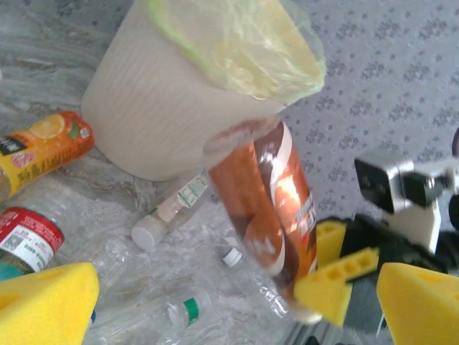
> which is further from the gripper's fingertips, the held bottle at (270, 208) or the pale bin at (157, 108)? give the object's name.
the pale bin
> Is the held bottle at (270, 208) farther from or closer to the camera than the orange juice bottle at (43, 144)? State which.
closer
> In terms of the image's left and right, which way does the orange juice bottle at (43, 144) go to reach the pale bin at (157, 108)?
right
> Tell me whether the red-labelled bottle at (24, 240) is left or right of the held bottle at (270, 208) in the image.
left
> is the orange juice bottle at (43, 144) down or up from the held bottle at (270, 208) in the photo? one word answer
up
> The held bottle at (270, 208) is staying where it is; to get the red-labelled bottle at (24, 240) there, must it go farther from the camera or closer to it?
closer
